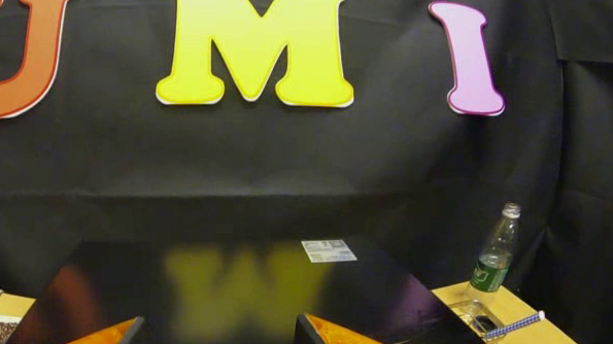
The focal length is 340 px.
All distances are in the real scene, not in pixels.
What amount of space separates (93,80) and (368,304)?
0.503 metres

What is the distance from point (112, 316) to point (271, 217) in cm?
37.7

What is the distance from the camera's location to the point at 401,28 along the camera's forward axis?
576 millimetres

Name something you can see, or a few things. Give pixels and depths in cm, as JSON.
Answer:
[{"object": "black electric oven", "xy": [233, 309], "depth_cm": 19.7}, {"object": "green bottle", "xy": [494, 253], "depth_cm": 43.0}]

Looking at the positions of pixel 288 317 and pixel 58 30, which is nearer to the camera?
pixel 288 317

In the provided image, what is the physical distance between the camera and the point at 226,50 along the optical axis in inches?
19.18

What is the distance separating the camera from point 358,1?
54.8 centimetres

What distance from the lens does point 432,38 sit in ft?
1.924

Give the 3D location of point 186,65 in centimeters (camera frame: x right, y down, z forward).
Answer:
(-18.0, -19.4, 46.8)

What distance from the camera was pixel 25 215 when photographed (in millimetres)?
387

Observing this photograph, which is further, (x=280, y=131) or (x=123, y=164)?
(x=280, y=131)

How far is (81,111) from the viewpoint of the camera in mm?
414

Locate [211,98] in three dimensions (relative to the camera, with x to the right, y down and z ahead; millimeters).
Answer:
(-144, -132, 487)

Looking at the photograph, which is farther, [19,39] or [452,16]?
[452,16]

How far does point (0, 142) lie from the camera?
1.167ft

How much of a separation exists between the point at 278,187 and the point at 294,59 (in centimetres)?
24.6

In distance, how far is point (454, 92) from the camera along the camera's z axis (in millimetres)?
600

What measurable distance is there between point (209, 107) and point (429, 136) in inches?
15.88
